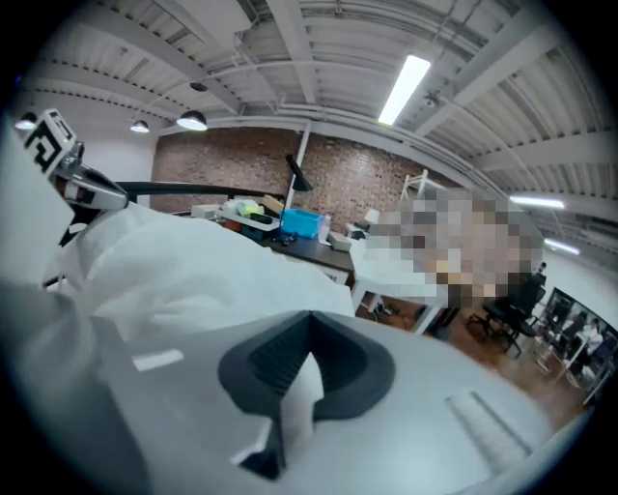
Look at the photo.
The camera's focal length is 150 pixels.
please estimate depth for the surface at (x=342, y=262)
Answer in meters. 0.78
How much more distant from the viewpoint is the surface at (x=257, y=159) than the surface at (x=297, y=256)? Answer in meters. 2.08
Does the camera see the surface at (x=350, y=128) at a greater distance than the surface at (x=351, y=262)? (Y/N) Y
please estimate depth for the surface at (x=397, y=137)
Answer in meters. 2.03
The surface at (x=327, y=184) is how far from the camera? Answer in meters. 2.72
